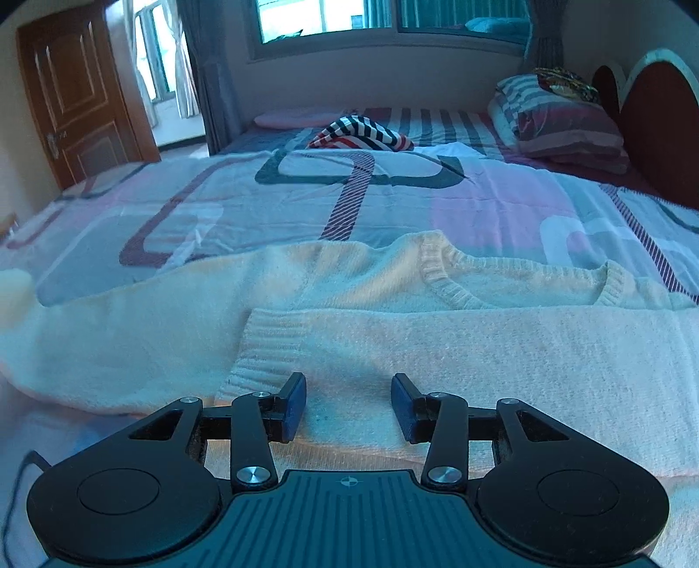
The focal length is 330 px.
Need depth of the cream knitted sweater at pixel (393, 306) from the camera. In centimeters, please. 20.8 cm
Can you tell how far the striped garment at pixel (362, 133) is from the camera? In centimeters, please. 79.8 cm
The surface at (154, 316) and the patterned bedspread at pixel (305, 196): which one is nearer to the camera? the surface at (154, 316)
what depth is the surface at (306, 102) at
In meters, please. 1.654 m
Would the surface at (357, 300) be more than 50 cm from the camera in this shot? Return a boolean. false
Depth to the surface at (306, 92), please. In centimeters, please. 161.1 cm
